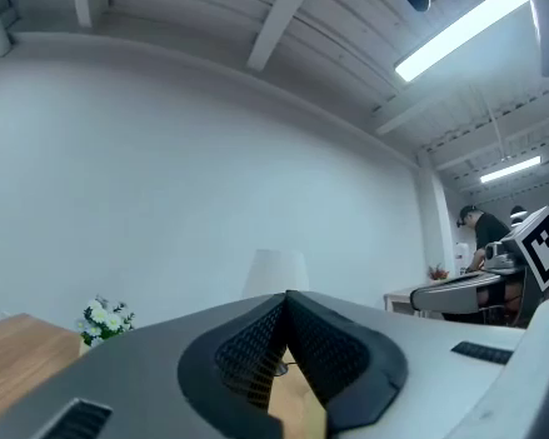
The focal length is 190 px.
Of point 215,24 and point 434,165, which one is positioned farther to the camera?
point 434,165

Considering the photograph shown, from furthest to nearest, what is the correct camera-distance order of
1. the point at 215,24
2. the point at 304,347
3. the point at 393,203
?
the point at 393,203 > the point at 215,24 > the point at 304,347

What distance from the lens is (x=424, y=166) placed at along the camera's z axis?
2.038m

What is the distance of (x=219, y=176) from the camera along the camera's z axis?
111.0cm

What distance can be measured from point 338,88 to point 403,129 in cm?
107.5

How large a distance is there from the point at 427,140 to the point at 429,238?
1317 mm

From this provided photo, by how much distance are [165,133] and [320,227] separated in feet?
3.984

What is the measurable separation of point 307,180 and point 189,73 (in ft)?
3.961

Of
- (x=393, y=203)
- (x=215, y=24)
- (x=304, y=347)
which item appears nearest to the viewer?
(x=304, y=347)

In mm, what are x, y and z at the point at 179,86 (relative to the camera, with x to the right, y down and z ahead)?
(-702, -924, 1079)

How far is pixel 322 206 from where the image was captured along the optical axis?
1359 millimetres

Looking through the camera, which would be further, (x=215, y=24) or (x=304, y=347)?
(x=215, y=24)

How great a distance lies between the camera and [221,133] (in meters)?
1.149

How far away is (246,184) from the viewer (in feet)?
3.828

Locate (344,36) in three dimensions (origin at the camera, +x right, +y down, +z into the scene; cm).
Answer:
(50.4, -134.0, 94.9)

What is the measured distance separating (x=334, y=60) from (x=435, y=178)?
2050mm

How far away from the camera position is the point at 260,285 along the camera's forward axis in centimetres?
40.5

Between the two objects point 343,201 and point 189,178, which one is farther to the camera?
point 343,201

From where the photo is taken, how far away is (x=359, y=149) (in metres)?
1.656

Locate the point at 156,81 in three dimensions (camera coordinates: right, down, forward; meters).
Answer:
(-0.867, -0.949, 1.021)

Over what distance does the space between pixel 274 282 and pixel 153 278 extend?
81.5 centimetres

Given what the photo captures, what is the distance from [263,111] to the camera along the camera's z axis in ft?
4.199

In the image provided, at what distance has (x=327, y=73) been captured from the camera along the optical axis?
1.304 m
